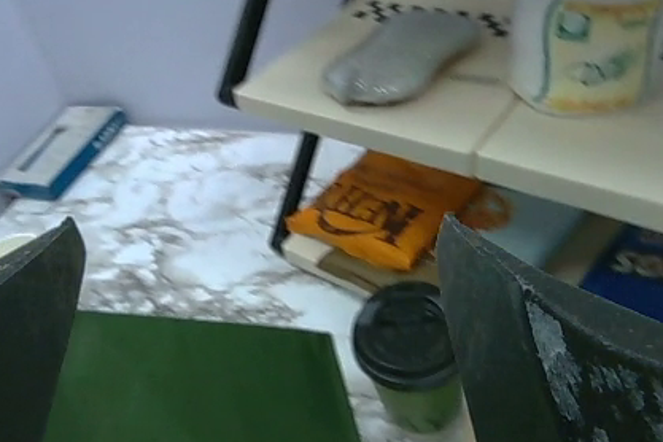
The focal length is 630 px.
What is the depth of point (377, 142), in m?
0.474
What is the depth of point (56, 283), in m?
0.133
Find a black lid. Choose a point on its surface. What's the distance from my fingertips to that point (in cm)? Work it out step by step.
Where the fingertips would meet: pixel (256, 243), depth ≈ 14.9 cm
Black lid: pixel (399, 331), depth ≈ 46.4 cm
Ahead = object depth − fingertip depth = 46.4 − 14.9 = 31.5 cm
Right of the fingertips ≈ 9.3 cm
Down from the fingertips ≈ 10.7 cm
Distance = √(ahead² + right² + down²) = √(31.5² + 9.3² + 10.7²) = 34.5 cm
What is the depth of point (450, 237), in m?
0.144
